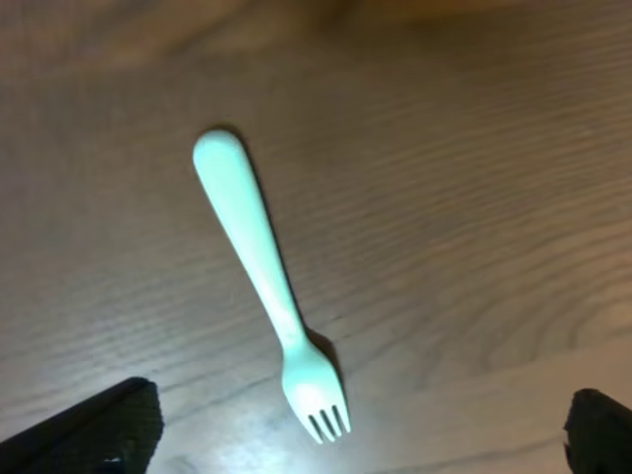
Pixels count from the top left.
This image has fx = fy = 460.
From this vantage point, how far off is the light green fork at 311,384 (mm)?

~219 mm

